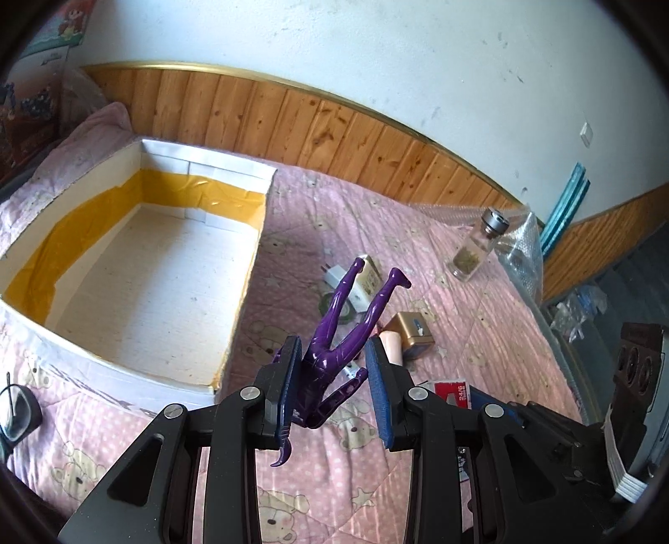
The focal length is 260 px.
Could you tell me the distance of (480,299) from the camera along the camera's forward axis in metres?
0.546

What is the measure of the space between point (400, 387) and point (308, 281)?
11.67 inches

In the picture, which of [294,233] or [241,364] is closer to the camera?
[241,364]

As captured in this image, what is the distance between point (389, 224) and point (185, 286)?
494 millimetres

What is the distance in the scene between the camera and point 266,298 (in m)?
0.318

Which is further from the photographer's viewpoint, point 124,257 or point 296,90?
point 296,90

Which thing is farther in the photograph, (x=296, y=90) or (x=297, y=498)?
(x=296, y=90)

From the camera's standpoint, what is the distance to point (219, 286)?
0.983ft

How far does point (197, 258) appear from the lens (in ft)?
1.035

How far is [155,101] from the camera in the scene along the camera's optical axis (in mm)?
462

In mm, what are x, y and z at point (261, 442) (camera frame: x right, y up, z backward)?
(-22, -51, -64)

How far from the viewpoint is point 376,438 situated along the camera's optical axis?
0.233 m

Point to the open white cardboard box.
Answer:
(247, 293)

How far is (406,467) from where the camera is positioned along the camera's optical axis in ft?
0.702

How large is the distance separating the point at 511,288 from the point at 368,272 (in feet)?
2.006

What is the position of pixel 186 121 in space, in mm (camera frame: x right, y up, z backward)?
(-396, 408, -530)

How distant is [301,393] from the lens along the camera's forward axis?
0.107 metres

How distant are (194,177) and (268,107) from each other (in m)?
0.369
